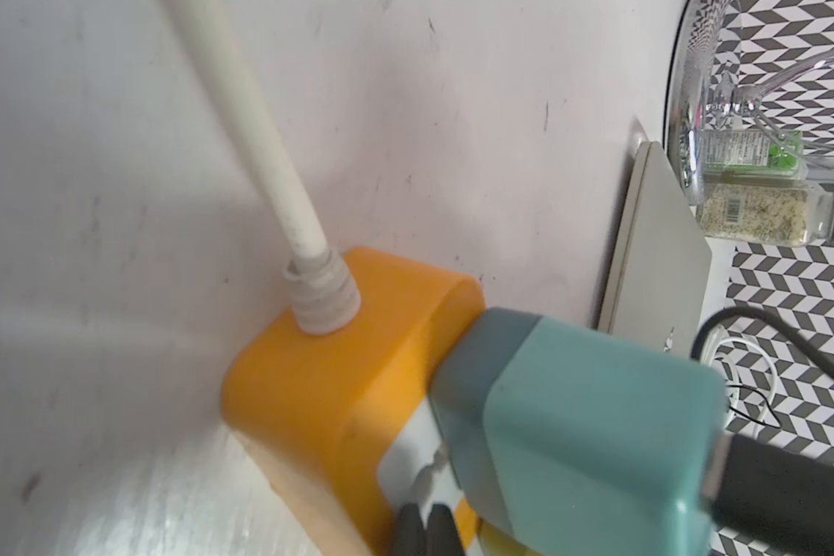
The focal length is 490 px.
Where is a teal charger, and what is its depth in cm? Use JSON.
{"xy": [582, 422], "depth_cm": 8.5}
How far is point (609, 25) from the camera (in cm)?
25.0
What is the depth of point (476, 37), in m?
0.157
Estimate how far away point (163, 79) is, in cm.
8.1
